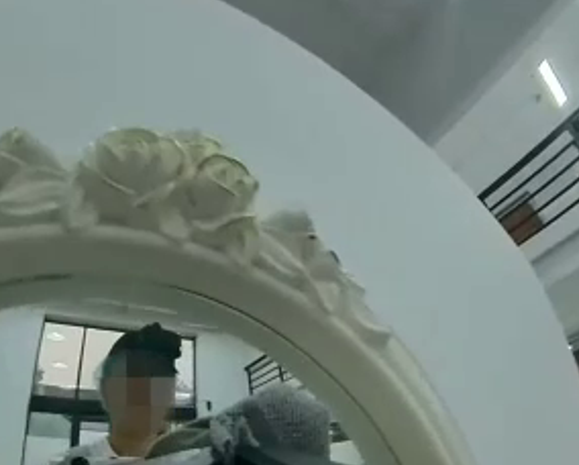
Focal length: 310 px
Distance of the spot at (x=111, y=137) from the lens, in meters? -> The spot at (x=111, y=137) sits 0.150 m from the camera.
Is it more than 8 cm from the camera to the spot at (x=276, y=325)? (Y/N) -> Y
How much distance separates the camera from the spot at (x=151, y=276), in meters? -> The distance between the lens and the spot at (x=151, y=276) is 0.158 m.
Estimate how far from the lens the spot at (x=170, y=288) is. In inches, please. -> Along the camera's viewing axis, the spot at (x=170, y=288) is 6.6 in out.
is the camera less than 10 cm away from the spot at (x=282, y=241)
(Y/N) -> N
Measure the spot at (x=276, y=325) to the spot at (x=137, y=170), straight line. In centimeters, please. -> distance from the spot at (x=276, y=325) to the spot at (x=137, y=170) is roughly 12.2 cm
